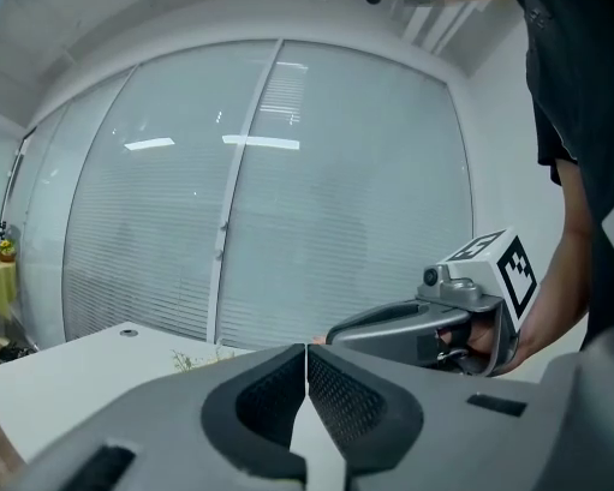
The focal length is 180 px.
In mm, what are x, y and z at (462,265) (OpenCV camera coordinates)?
(145, 17, 140)

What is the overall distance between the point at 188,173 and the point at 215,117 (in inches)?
11.47

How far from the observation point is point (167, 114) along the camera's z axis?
654 millimetres

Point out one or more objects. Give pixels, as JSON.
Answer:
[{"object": "flowers", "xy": [185, 361]}]

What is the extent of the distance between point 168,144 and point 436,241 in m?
1.23

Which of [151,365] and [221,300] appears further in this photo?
[221,300]

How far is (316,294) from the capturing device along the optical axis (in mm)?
611

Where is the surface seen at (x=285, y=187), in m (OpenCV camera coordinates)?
(-0.078, -0.212, 0.647)

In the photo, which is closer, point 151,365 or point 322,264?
point 151,365

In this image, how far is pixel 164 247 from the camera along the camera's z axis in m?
0.59

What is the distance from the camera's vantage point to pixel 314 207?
2.116ft

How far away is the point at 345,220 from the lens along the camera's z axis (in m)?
0.65

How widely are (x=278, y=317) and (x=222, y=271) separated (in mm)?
254

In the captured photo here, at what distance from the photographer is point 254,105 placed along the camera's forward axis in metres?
0.68

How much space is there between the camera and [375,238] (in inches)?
25.40

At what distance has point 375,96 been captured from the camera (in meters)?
0.72

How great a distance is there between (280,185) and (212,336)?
1.997ft

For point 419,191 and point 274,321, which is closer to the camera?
point 274,321
